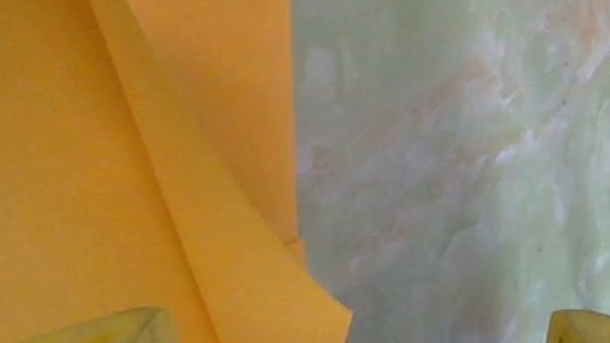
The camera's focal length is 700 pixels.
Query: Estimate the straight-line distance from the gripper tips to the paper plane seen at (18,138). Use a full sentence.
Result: The gap from the gripper tips to the paper plane seen at (18,138) is around 8.2 centimetres.
